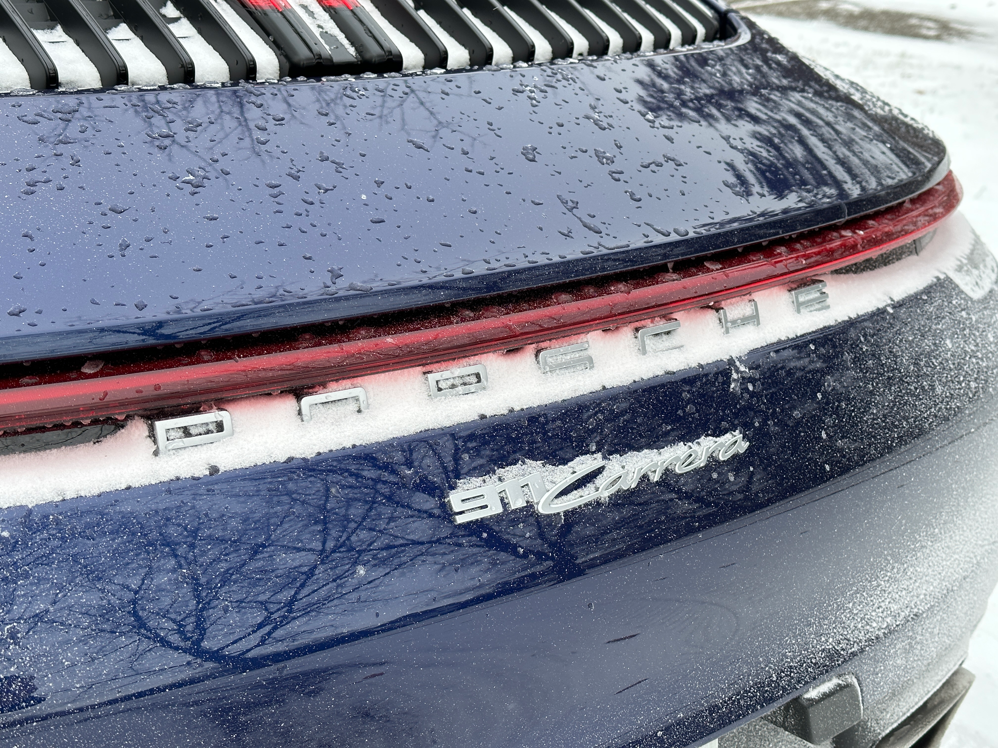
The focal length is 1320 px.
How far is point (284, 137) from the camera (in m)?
1.071
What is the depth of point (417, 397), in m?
1.022
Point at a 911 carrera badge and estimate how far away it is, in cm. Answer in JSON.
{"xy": [585, 479], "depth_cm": 105.2}
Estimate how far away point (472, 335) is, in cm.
103.7
